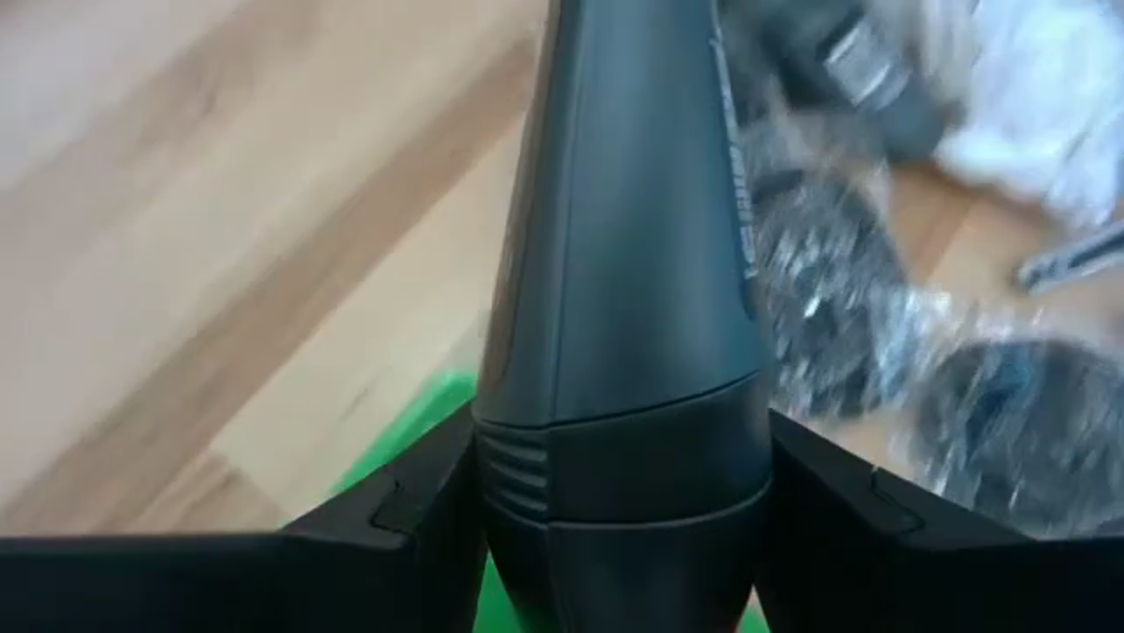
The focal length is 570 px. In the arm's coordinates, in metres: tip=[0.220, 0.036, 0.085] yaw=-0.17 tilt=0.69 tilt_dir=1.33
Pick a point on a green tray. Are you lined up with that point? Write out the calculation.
Green tray: at (450, 389)
Where the gripper would land if lowered straight down: (618, 421)
Gap right in the picture ~ -0.047 m
Gap up in the picture ~ 0.026 m
Picture right, in the arm's axes = (cos(yaw), sin(yaw)) = (cos(-0.17), sin(-0.17)) = (0.986, -0.169)
Picture up, in the arm's axes = (-sin(yaw), cos(yaw)) = (0.169, 0.986)
Move = gap right * picture right + gap up * picture up = -0.047 * (0.986, -0.169) + 0.026 * (0.169, 0.986) = (-0.042, 0.034) m
Target = tip + move = (0.220, 0.036) + (-0.042, 0.034) = (0.178, 0.070) m
Distance to move = sqrt((-0.042)**2 + 0.034**2) = 0.054 m
Lined up (within 0.02 m)? 0.054 >= 0.02, so no
